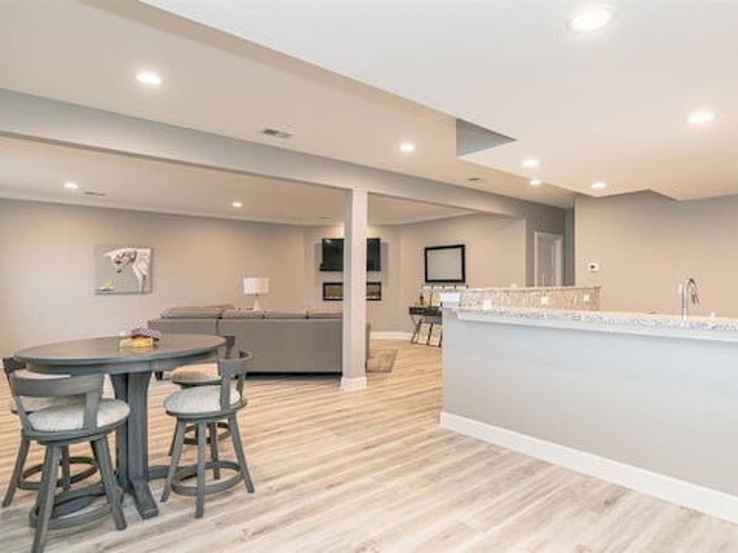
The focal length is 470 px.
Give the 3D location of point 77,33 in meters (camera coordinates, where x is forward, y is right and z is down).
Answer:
(2.61, -1.51, -1.27)

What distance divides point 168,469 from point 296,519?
990mm

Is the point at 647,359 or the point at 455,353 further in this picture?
the point at 455,353

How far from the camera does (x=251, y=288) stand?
7323 mm

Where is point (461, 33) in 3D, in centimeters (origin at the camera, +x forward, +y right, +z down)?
(191, 38, -99)

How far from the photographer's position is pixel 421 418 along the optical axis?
4.18m

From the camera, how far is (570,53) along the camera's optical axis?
2.01 metres

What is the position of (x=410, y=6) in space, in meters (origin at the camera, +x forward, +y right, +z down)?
(1.74, 0.16, -0.99)

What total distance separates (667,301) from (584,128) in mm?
3749

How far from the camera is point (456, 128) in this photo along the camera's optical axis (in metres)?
3.91

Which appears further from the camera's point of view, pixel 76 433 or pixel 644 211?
pixel 644 211

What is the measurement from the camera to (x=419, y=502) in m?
2.60

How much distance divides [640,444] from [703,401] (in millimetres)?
455

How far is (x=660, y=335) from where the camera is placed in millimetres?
2557

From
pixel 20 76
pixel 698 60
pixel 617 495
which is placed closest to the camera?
pixel 698 60

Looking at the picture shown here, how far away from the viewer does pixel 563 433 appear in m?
3.06

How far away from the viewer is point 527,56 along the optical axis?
2070 millimetres

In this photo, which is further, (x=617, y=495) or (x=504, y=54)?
(x=617, y=495)

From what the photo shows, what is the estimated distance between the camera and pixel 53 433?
7.54 ft

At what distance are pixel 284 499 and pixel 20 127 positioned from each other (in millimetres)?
3108

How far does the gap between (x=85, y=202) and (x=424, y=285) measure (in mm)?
5968

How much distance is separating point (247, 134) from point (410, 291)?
6030 mm

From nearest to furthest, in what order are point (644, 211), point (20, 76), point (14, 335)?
point (20, 76)
point (644, 211)
point (14, 335)
